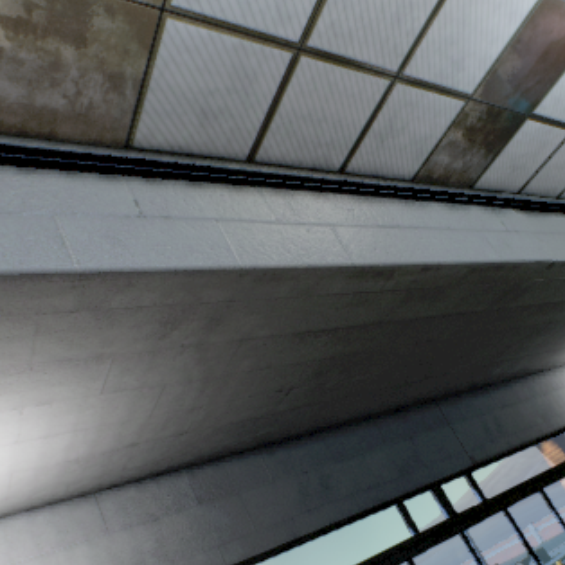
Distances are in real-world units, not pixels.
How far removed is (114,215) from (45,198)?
1.11 feet

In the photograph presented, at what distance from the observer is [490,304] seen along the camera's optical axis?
6007 millimetres

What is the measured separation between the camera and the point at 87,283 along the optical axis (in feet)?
10.5

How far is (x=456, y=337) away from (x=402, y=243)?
214cm

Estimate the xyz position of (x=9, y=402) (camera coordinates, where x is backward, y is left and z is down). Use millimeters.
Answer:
(-3700, 1638, 763)

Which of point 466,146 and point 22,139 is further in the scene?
point 466,146

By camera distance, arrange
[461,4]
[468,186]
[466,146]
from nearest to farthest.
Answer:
1. [461,4]
2. [466,146]
3. [468,186]

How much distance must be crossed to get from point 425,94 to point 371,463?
426 cm

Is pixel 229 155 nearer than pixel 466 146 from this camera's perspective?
Yes

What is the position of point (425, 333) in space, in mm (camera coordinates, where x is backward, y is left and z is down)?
(-5840, -1498, 545)

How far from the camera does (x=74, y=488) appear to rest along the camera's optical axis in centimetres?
507

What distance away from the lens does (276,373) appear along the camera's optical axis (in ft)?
16.5

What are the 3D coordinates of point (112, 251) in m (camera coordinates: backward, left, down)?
(-3.31, 0.88, -0.13)

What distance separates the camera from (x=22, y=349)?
11.1 feet

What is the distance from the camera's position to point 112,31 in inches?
134

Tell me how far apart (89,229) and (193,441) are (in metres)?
2.71

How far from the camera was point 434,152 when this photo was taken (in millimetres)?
5301

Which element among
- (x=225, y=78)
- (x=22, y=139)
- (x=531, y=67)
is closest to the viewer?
(x=22, y=139)

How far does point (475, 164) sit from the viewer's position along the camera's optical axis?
5726 millimetres

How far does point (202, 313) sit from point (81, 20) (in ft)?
5.36

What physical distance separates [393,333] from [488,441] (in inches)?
147

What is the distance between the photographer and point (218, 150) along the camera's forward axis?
14.1 ft

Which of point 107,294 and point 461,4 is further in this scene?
point 461,4
